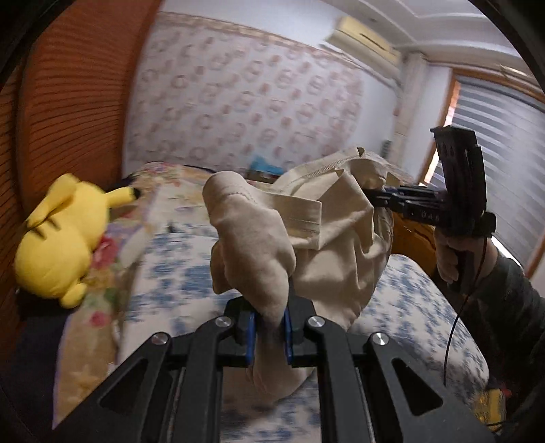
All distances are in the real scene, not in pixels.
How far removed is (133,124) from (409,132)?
284.1cm

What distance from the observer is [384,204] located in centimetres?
21.3

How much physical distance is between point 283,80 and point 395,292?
1.98 metres

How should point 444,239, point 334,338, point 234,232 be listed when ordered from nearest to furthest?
point 334,338, point 234,232, point 444,239

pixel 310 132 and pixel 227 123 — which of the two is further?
pixel 310 132

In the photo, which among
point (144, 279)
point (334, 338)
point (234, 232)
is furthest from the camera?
point (144, 279)

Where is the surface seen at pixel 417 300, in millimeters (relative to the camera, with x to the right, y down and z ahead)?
(337, 170, 374)

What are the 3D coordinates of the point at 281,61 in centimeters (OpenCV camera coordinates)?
(10.1, -154.6, 152.0)

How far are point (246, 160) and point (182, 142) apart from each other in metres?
0.66

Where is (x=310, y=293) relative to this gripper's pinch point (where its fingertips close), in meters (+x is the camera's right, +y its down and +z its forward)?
(0.026, 0.009, 0.001)

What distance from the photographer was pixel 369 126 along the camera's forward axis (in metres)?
2.04

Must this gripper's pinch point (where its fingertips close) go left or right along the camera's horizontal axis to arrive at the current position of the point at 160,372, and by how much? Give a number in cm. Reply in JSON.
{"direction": "left", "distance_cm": 3.3}

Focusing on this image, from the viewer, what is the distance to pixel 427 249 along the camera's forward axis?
1.20 meters

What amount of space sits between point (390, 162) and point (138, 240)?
231.7 centimetres

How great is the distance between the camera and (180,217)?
0.84m

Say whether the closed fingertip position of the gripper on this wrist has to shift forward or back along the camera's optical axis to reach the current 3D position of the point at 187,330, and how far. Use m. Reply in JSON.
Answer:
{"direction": "forward", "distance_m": 0.072}

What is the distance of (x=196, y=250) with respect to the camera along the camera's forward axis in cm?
31.9

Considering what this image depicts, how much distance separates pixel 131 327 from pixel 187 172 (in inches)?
45.91

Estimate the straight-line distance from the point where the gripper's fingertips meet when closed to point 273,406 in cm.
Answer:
14.8

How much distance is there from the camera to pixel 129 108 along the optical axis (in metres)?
1.40

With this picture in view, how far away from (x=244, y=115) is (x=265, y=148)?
40.1cm

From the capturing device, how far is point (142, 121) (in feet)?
4.98

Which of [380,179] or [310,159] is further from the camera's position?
[310,159]

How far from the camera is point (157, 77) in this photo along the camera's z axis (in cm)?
132.7

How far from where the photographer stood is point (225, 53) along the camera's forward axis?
53.96 inches

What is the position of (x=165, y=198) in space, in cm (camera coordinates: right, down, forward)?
(-49.6, -13.1, 89.2)

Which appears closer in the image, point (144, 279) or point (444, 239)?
point (444, 239)
